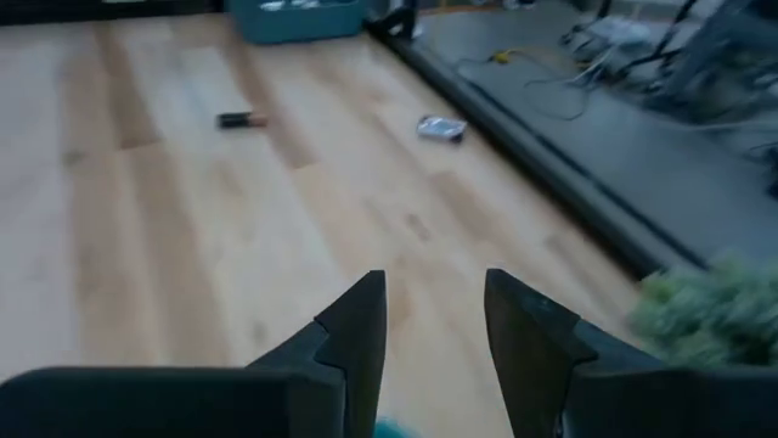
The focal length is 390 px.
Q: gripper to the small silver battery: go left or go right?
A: Right
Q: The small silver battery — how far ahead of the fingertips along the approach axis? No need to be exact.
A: About 36 cm
